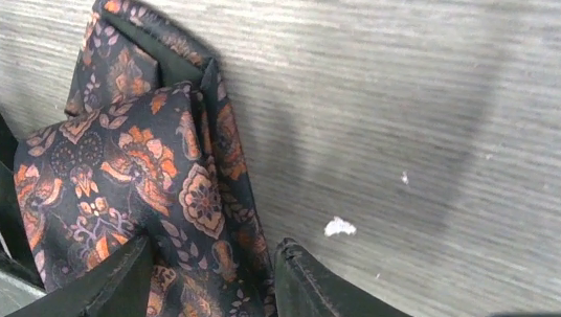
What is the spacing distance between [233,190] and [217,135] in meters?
0.019

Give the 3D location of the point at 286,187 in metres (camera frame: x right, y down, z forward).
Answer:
(0.001, 0.010, 0.154)

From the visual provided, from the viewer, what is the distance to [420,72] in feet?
0.417

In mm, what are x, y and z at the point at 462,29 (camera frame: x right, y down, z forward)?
(44, -31, 120)

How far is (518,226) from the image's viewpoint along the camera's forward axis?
12.6 centimetres

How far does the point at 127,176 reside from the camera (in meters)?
0.132

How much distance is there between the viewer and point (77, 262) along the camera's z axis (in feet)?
0.470

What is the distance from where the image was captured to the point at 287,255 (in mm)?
122

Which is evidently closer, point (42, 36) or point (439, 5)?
point (439, 5)

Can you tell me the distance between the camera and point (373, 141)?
0.137 metres

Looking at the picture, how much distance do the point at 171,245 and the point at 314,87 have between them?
0.213ft

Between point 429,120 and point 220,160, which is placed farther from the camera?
point 220,160

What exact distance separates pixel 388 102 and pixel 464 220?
0.127ft

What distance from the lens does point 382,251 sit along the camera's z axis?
14.5cm

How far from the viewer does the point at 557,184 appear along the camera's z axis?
0.120m

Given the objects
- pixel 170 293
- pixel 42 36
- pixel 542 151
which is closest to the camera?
pixel 542 151

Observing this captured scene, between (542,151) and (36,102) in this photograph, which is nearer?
(542,151)

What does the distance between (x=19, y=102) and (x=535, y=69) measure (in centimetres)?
20.6

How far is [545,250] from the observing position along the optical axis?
0.411 feet

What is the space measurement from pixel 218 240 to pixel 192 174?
0.022 m

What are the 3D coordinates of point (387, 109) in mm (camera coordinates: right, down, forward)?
(29, -13, 133)

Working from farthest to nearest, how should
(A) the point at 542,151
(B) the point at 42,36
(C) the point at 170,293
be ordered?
(B) the point at 42,36
(C) the point at 170,293
(A) the point at 542,151

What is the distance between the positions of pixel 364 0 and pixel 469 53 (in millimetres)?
30
